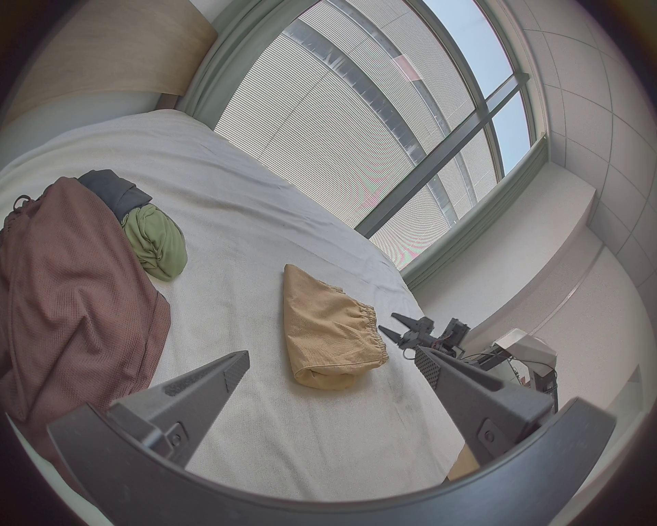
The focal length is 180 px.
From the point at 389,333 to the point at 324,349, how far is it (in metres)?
0.26

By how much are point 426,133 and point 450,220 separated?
91.1cm

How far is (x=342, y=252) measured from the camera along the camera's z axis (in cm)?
81.5

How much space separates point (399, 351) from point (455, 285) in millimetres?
1719

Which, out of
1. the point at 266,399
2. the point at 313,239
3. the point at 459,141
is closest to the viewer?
the point at 266,399

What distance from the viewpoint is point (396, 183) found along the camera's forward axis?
1.35 meters

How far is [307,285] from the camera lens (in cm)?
41.3

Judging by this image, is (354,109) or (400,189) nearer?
(354,109)

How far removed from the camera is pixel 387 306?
2.448ft

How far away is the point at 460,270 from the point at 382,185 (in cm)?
137.0

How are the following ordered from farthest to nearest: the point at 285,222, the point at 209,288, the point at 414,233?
the point at 414,233, the point at 285,222, the point at 209,288

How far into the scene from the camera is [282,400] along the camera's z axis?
0.22m

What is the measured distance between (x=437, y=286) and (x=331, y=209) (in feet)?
5.06

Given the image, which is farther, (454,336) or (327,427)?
(454,336)

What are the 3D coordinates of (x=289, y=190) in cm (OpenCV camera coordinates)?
(-21.0, -40.0, 91.4)

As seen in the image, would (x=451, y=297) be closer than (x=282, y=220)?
No

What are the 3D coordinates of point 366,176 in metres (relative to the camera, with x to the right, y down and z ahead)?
(0.299, -0.670, 1.271)

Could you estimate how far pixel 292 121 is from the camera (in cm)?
90.2

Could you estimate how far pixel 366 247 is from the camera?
125.3cm

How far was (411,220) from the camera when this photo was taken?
4.995ft

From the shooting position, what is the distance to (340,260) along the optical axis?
0.73 meters

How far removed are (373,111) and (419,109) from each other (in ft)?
1.25

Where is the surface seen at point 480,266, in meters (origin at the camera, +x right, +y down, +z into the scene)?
(1.701, 0.027, 1.613)
